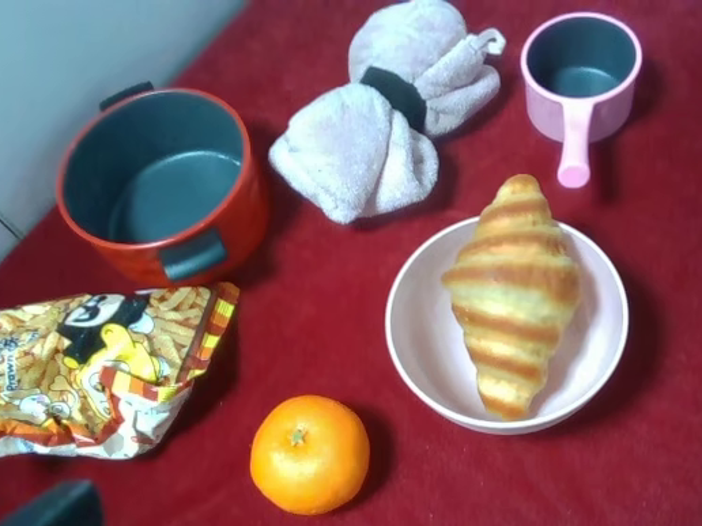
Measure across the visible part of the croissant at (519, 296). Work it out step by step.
Real size ~ 7.7 cm
Endpoints: (456, 317), (578, 277)
Apparent size = sqrt((578 - 456)**2 + (317 - 277)**2) = 128 px
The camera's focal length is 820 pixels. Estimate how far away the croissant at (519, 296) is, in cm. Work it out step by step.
Distance from the camera = focal length * real size / apparent size = 820 * 7.7 / 128 = 49.3 cm
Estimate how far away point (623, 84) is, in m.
0.602
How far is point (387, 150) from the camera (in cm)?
59.4
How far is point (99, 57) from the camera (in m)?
0.700
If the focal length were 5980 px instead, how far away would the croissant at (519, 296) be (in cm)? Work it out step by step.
Distance from the camera = focal length * real size / apparent size = 5980 * 7.7 / 128 = 359.7 cm
